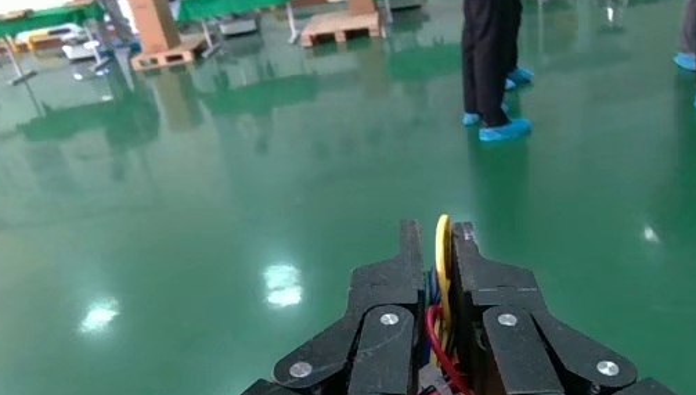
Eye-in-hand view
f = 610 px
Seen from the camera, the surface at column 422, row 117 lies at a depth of 3.60 metres.
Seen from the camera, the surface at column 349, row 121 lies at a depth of 3.80 metres.
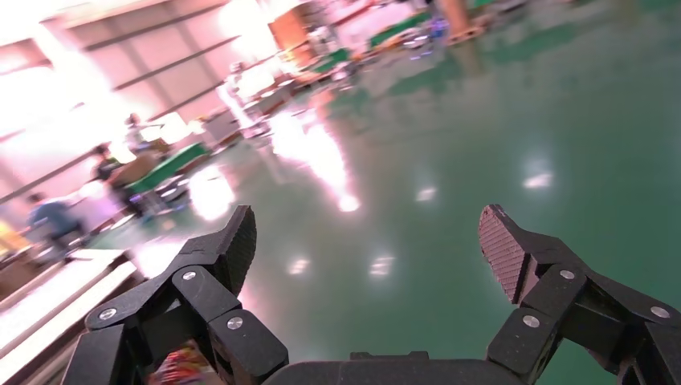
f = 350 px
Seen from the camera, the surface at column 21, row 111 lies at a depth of 5.45 metres.
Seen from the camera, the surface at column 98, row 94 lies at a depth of 6.24 metres.
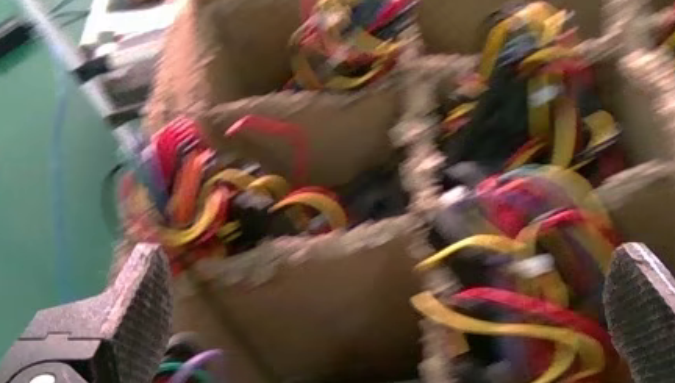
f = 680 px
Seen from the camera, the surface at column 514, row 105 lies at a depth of 0.25 metres.
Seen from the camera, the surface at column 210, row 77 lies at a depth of 0.34 metres.
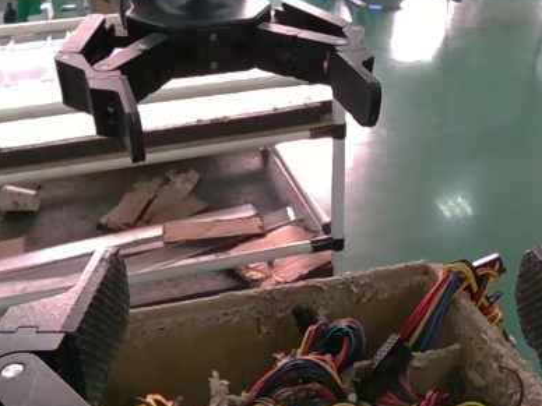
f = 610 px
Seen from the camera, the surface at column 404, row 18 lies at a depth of 4.41 metres.
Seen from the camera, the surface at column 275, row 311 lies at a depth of 0.46 metres.
